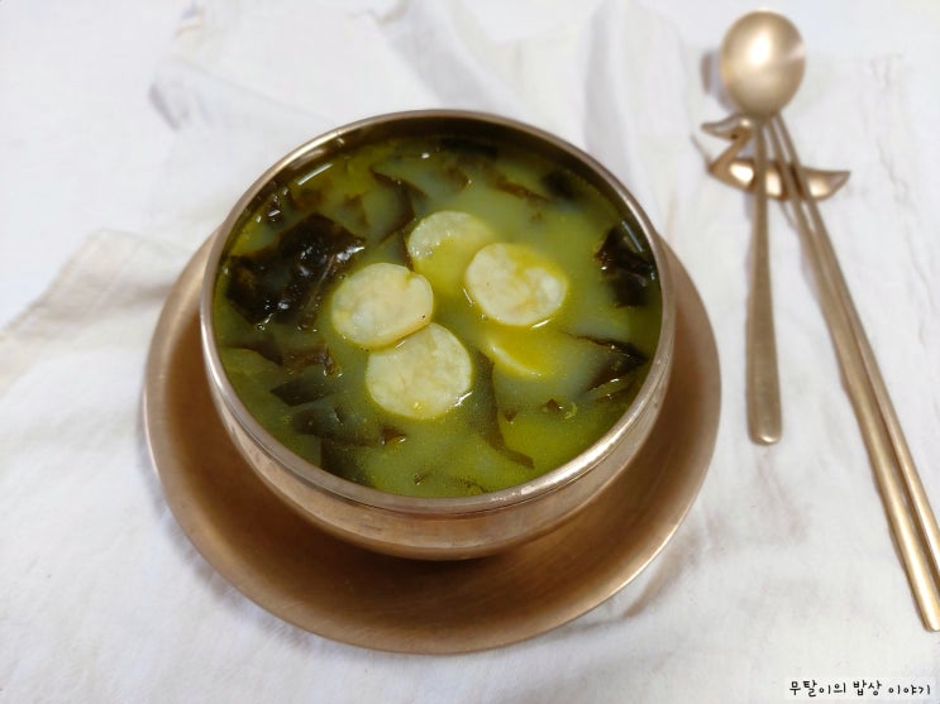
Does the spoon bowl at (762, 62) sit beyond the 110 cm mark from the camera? No.
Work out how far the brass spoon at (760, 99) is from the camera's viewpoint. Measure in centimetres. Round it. 54
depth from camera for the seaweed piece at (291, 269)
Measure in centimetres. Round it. 43
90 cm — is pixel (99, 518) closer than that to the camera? Yes.
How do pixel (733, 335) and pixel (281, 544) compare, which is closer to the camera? pixel (281, 544)
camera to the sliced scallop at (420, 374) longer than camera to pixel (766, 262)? No.
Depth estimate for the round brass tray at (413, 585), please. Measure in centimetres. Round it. 41
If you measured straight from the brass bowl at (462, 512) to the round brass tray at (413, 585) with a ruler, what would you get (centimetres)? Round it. 5
